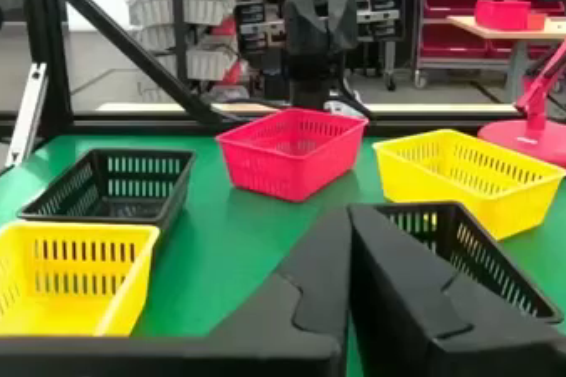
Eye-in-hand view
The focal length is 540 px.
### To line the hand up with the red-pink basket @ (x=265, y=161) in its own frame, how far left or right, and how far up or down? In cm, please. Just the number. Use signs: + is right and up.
-3.9, -17.0

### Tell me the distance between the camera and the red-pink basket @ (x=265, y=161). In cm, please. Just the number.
55.4

